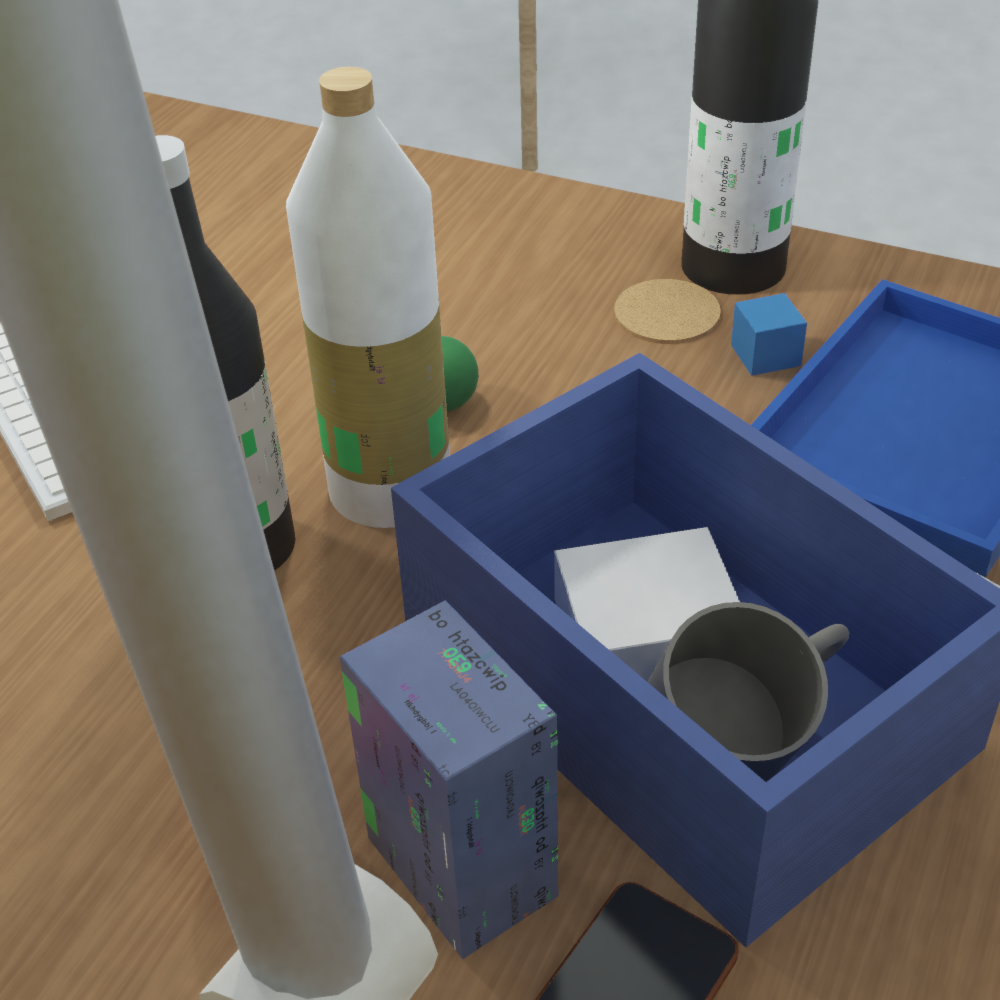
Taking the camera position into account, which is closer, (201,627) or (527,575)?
(201,627)

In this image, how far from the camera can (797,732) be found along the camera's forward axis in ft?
2.59

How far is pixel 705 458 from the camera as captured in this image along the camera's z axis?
3.015ft

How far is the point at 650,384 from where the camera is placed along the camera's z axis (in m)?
0.93

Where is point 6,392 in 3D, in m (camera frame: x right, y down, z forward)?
(-0.376, -0.082, 1.106)

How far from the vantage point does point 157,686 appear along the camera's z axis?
1.474ft

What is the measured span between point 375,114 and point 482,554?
0.26 metres

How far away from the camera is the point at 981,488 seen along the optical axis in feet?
3.32

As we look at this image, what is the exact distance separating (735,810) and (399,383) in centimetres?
36.2

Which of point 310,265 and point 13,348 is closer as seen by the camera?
point 13,348

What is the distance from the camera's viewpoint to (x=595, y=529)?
992mm

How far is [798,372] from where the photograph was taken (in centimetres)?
107.6

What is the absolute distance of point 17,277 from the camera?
354 millimetres

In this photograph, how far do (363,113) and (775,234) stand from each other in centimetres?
45.2

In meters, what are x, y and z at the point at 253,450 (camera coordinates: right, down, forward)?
(-0.154, -0.031, 0.906)

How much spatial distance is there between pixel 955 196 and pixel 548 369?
159.2 centimetres

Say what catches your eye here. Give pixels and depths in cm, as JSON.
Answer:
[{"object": "bottle", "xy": [368, 303], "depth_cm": 87.8}, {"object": "box", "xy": [455, 774], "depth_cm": 65.8}]

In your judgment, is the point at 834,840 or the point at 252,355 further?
the point at 252,355
